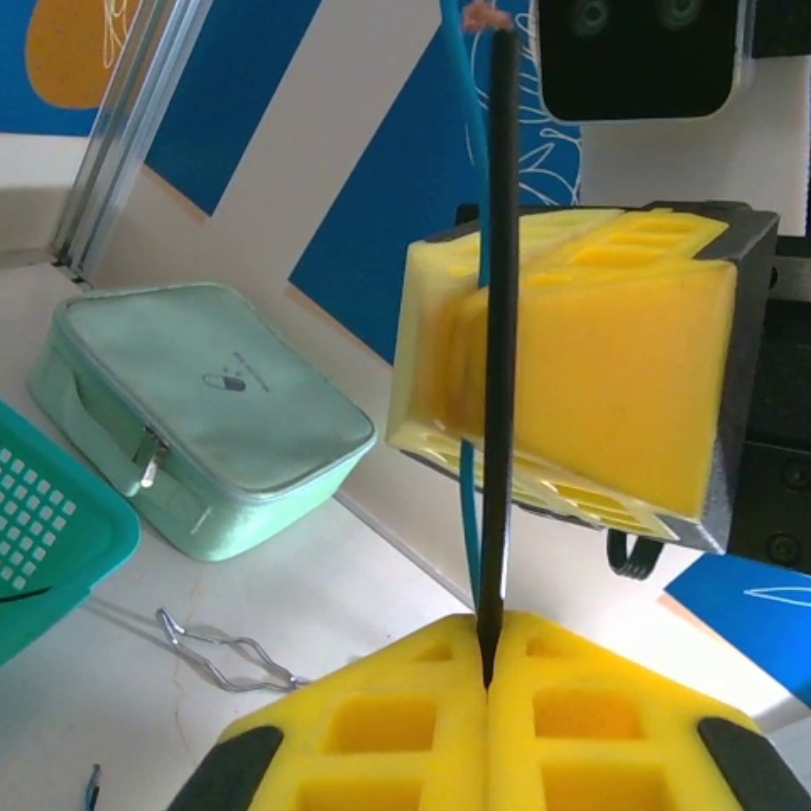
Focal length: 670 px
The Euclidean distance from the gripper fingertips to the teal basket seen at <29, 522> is 44.4cm.
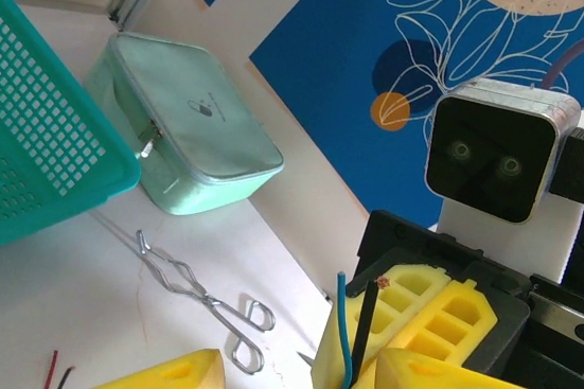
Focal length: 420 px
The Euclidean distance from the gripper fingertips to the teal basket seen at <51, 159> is 44.2cm.
